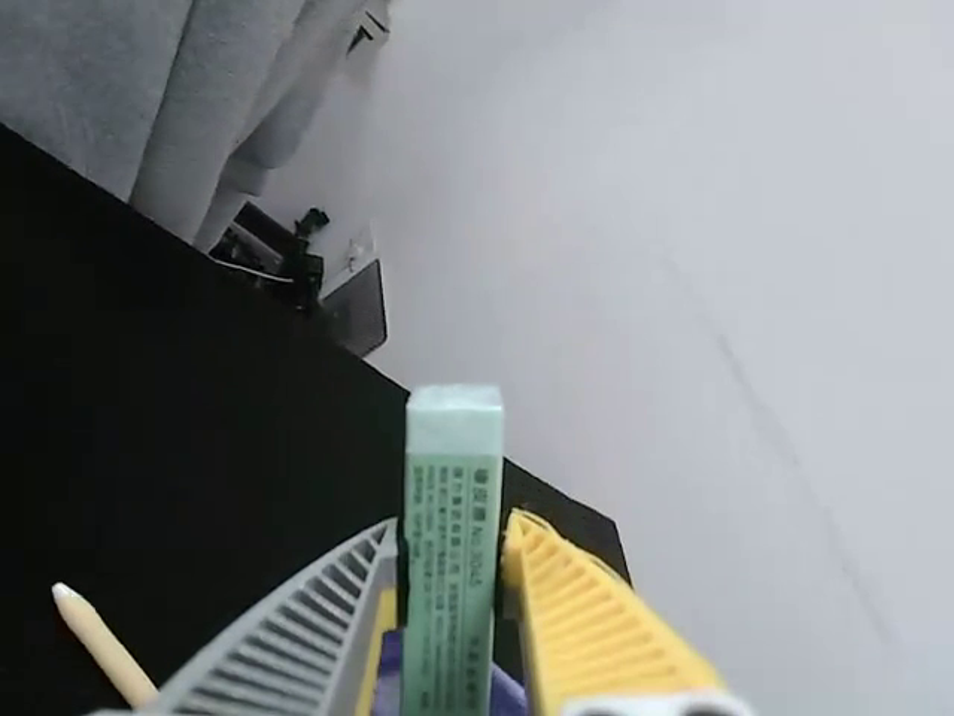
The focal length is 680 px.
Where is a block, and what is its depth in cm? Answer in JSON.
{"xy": [453, 537], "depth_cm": 12.2}
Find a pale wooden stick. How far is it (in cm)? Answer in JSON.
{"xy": [97, 649], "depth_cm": 28.8}
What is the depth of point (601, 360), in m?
0.908
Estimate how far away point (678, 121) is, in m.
0.994
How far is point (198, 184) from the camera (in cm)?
51.7
